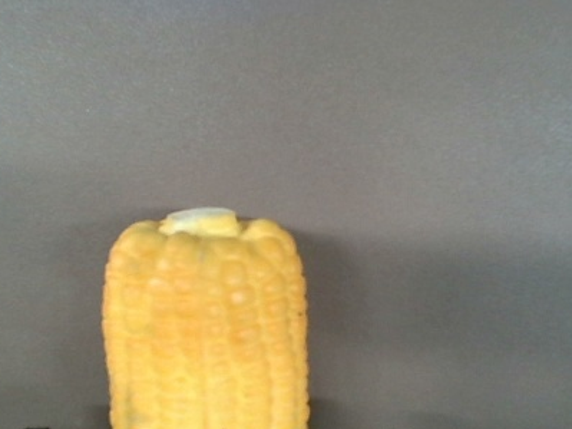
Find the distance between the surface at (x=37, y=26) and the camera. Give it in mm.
153
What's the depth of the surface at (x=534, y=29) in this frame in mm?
160
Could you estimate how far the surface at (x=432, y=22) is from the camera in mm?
158
